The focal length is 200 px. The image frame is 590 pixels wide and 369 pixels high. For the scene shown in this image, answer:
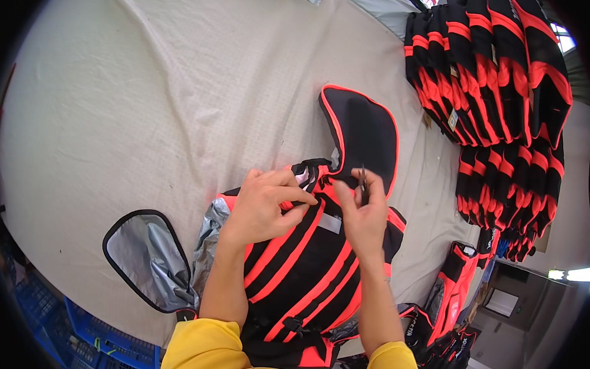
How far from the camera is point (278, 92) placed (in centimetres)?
40.4

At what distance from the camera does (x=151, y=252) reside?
0.328m

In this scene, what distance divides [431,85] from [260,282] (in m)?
0.738

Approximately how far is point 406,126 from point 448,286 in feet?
2.284

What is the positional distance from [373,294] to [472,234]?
109.6 centimetres

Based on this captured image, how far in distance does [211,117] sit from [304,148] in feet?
0.680

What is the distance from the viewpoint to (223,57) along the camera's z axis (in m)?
0.354

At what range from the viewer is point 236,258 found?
29.3cm

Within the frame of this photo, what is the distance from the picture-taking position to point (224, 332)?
265 millimetres

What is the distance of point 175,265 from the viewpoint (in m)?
0.331

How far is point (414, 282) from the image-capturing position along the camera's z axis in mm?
628

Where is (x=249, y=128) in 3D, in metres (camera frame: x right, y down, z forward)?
(-0.093, -0.114, 0.392)

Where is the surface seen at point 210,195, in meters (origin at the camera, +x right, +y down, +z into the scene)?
(-0.166, 0.022, 0.371)

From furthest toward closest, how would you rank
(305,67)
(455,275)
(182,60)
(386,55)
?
(455,275) > (386,55) > (305,67) > (182,60)

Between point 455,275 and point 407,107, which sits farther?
point 455,275

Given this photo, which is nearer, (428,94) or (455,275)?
(428,94)

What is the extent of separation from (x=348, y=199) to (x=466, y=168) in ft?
2.541

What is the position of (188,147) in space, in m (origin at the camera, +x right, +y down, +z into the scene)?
(-0.204, -0.072, 0.344)

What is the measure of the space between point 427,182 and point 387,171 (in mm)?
269

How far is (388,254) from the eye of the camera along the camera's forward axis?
48.1 cm

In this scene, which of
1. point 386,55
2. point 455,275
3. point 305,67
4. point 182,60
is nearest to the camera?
point 182,60

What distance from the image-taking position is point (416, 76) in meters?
0.516
